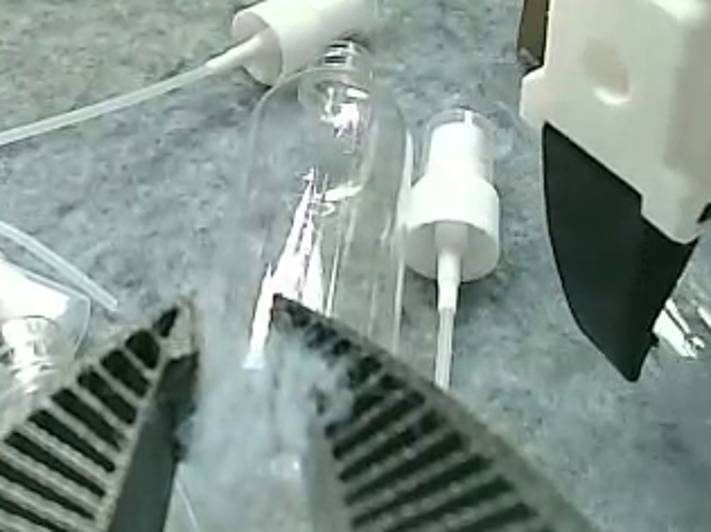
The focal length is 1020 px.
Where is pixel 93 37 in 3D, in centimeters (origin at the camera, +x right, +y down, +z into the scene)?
(-8.0, -7.0, 30.0)

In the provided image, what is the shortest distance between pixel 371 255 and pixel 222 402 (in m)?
0.14

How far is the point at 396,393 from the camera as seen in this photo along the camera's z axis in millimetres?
108

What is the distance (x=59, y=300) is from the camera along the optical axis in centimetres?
22.2

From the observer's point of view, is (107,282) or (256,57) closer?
(107,282)

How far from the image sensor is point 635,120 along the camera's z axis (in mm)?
161

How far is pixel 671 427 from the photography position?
0.23 meters

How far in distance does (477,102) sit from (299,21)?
0.182 ft

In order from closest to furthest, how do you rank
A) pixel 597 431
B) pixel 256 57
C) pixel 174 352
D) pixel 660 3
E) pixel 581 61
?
pixel 174 352, pixel 660 3, pixel 581 61, pixel 597 431, pixel 256 57

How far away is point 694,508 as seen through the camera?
219 mm

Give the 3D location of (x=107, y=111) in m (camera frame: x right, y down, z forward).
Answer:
(-0.070, -0.043, 0.280)

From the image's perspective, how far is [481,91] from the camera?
294 mm

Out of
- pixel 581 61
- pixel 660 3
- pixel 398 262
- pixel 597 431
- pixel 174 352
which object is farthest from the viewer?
pixel 398 262

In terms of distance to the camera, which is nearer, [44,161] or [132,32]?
[44,161]

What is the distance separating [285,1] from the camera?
28.3 cm

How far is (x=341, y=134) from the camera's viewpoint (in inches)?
10.84

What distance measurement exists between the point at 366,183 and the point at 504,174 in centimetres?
3.7

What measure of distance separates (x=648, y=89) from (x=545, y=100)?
27 mm

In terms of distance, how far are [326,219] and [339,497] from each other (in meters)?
0.16

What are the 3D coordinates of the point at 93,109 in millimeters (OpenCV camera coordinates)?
(-66, -39, 250)

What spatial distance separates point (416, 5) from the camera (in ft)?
1.04

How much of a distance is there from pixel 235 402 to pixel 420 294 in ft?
0.44

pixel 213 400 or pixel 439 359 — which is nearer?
pixel 213 400
